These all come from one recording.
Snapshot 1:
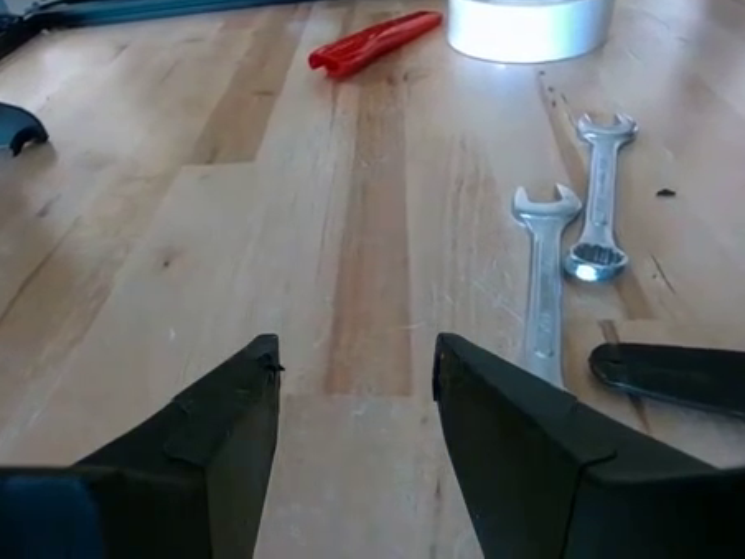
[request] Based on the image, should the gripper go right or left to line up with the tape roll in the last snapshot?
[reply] right
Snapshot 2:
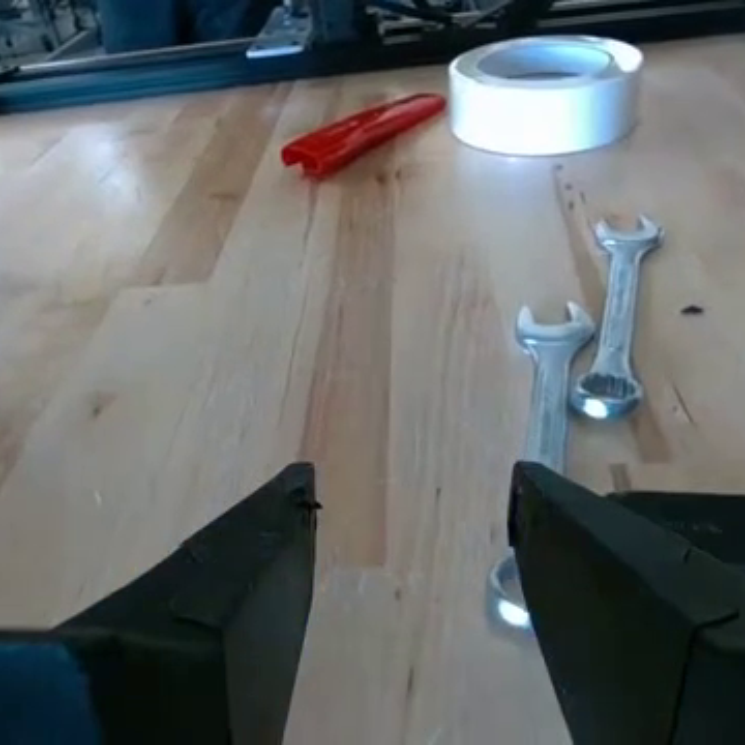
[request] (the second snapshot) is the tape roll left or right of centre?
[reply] right
